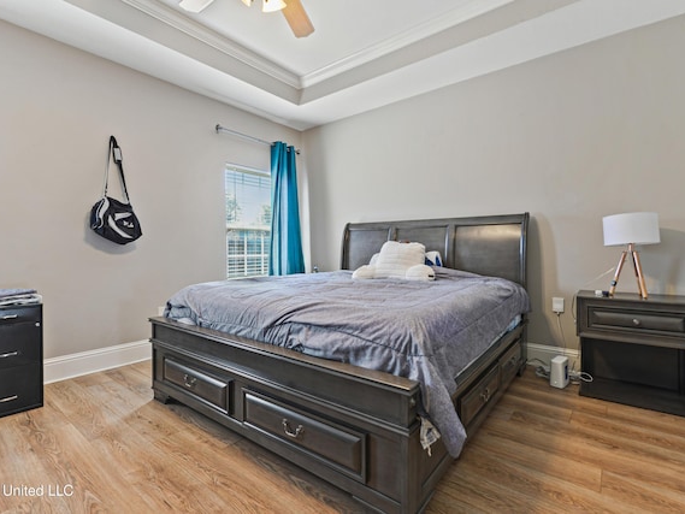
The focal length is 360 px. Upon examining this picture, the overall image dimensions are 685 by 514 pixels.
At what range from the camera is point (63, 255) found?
9.52ft

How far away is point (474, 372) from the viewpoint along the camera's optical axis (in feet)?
5.70

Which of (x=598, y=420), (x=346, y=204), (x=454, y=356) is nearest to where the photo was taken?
(x=454, y=356)

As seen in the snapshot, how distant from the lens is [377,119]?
411cm

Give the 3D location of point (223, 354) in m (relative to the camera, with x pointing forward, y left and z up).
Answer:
(1.96, 0.65, -0.53)

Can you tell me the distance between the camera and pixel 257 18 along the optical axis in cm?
291

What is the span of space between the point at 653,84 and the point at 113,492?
408cm

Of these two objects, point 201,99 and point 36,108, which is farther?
point 201,99

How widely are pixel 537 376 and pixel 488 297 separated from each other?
1.20m

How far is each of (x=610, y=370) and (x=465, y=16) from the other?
296 centimetres

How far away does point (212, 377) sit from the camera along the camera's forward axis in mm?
2016

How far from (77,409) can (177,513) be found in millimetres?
1404

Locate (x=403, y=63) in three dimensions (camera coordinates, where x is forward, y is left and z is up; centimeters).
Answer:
(320, -56, 176)

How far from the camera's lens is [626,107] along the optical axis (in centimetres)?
264

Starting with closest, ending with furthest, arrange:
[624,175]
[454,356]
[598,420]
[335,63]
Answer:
[454,356] → [598,420] → [624,175] → [335,63]

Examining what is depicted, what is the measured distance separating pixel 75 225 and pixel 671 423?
4370mm

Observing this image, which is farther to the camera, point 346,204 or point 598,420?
point 346,204

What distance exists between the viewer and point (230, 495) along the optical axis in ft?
4.94

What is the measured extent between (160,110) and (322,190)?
6.58 ft

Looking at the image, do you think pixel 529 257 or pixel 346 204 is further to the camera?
pixel 346 204

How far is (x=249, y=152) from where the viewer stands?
422cm

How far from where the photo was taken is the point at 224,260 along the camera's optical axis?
13.2 ft

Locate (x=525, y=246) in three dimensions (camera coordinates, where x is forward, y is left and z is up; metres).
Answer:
(2.94, -1.54, 0.09)
